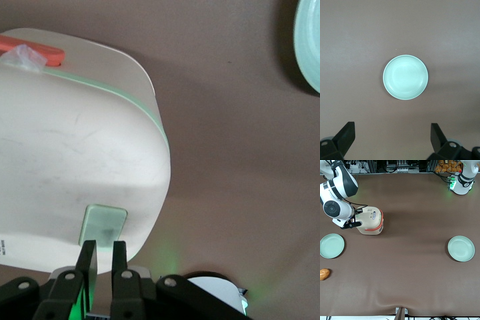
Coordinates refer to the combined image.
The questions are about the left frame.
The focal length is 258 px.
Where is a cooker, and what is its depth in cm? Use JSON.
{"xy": [34, 147], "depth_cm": 13.7}
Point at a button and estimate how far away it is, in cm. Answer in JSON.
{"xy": [102, 225], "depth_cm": 16.6}
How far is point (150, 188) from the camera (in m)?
0.154
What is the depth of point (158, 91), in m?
0.303
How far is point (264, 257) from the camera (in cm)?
47.1
